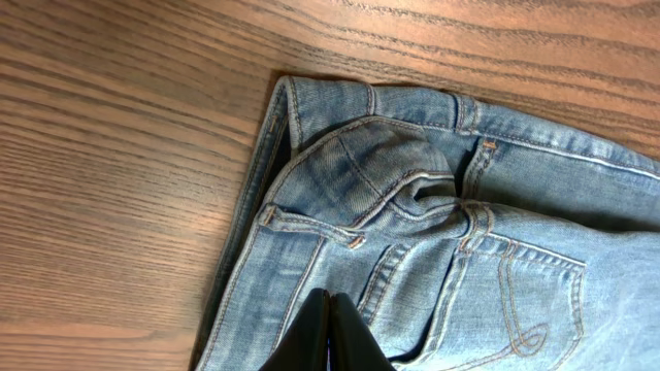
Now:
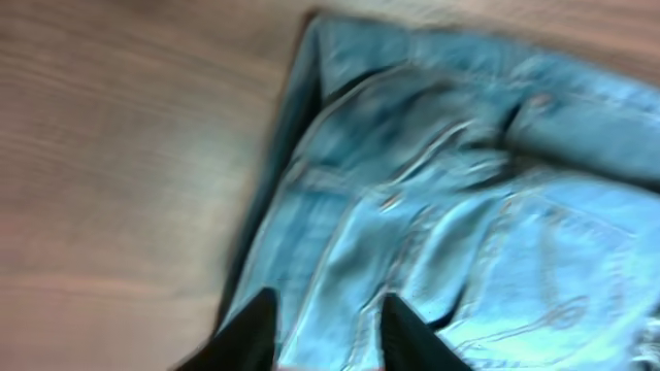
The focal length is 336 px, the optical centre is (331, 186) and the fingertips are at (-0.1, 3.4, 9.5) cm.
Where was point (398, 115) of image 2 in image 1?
[359, 165]
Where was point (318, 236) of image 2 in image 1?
[290, 275]
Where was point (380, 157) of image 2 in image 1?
[343, 202]
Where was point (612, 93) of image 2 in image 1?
[551, 139]
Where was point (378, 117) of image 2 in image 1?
[341, 167]
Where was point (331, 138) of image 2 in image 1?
[299, 185]
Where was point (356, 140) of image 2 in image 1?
[321, 188]
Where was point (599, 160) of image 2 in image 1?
[547, 196]
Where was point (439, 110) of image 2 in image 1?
[398, 159]
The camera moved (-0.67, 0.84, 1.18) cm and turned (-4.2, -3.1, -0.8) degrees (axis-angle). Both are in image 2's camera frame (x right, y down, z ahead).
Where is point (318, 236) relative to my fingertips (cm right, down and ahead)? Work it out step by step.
Same point in image 1: (290, 275)
Lens distortion: small
With the camera's turn undone = (290, 275) rotated by (4.2, 3.1, 0.8) degrees = (308, 248)
Disparity in y = 248 − 236 = 12 px
Pixels from centre = 248 − 186 = 62 px
Depth = (focal length × move down − pixels from centre × move ahead) ÷ disparity = (336 × 0.84 − 62 × 1.18) ÷ 12 = (282.24 − 73.16) ÷ 12 = 209.08 ÷ 12 = 17.4 cm
Right of the camera = (x − centre x) × depth ÷ focal length = (318 − 331) × 17.4 ÷ 336 = -0.7 cm
Down from the camera = (y − centre y) × depth ÷ focal length = (236 − 186) × 17.4 ÷ 336 = 2.6 cm
From the fingertips = (right, down, depth) − fingertips = (-0.7, 2.6, 17.4) − (-0.1, 3.4, 9.5) = (-0.6, -0.8, 7.9) cm
Would closing now pinch that exact spot? no
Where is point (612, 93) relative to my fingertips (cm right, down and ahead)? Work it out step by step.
Same point in image 1: (551, 139)
Lens distortion: small
With the camera's turn undone = (551, 139) rotated by (4.2, 3.1, 0.8) degrees = (582, 115)
Disparity in x = 582 − 612 = -30 px
Pixels from centre = 582 − 331 = 251 px
Depth = (focal length × move right − pixels from centre × move ahead) ÷ disparity = (336 × (-0.67) − 251 × 1.18) ÷ (-30) = (-225.12 − 296.18) ÷ (-30) = -521.3 ÷ (-30) = 17.4 cm
Right of the camera ≈ 14.7 cm
Down from the camera ≈ -4.9 cm
From the fingertips = (right, down, depth) − fingertips = (14.7, -4.9, 17.4) − (-0.1, 3.4, 9.5) = (14.8, -8.3, 7.9) cm
Would closing now pinch that exact spot? no
